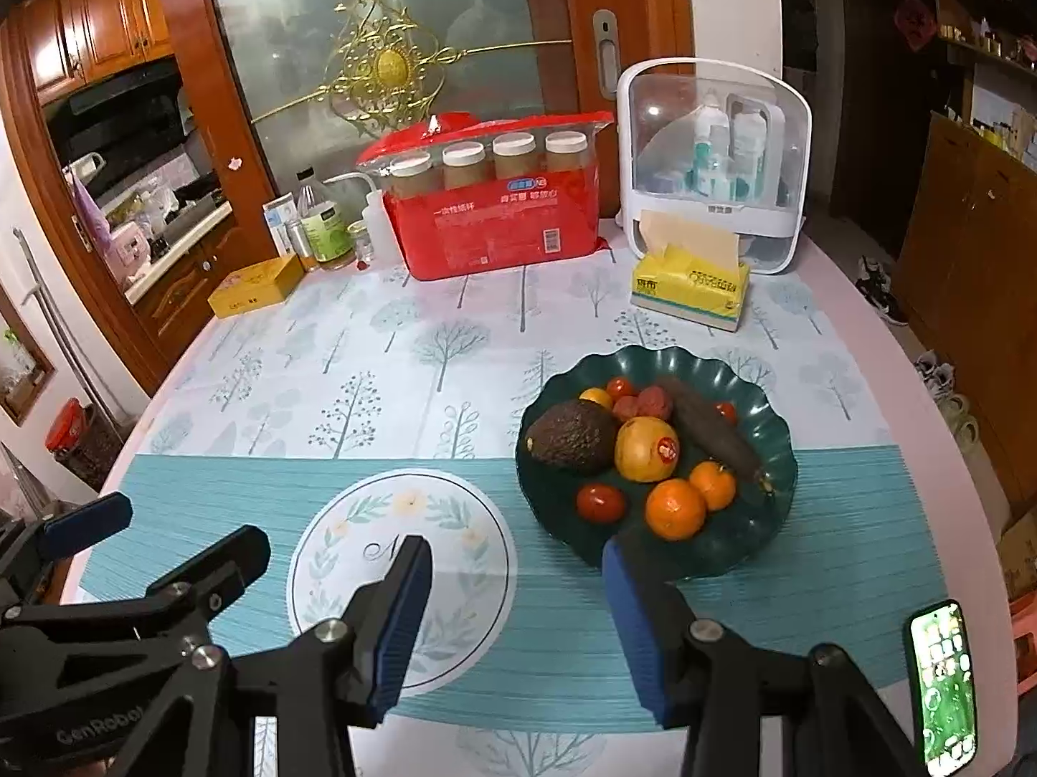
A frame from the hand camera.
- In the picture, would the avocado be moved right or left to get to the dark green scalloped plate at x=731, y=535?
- Right
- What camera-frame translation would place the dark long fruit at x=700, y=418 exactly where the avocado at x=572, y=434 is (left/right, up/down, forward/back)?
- Left: 4.0 inches, down: 0.5 inches, forward: 0.1 inches
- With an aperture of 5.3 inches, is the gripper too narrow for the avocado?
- Nope
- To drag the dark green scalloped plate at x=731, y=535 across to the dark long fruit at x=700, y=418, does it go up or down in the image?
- Up
